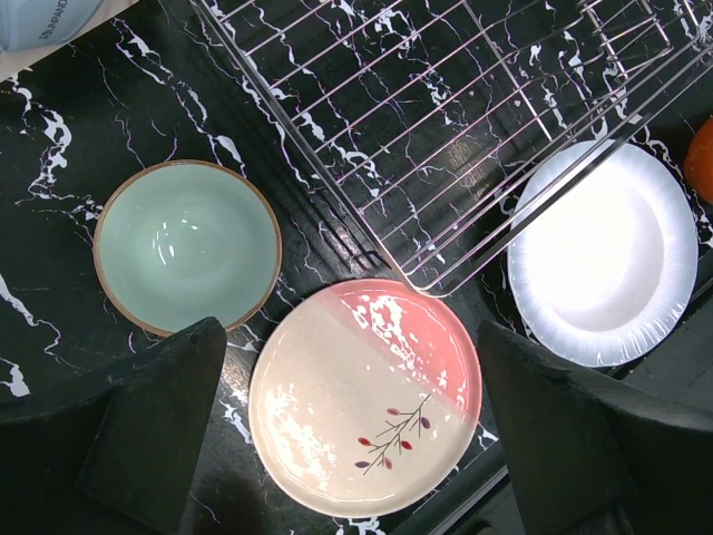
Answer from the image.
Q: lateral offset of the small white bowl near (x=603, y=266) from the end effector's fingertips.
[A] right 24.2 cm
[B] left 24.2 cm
A

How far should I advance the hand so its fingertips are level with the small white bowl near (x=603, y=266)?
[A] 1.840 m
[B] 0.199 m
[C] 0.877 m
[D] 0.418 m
B

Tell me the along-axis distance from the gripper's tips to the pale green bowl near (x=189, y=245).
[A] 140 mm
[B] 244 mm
A

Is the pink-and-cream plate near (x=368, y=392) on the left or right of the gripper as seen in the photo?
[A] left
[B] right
B

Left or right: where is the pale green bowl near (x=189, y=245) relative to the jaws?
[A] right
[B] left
B

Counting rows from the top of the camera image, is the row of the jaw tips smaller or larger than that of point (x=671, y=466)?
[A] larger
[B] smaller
B

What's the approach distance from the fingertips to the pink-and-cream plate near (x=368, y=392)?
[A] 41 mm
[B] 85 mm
B

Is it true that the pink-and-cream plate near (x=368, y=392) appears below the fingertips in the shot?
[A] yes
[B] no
A

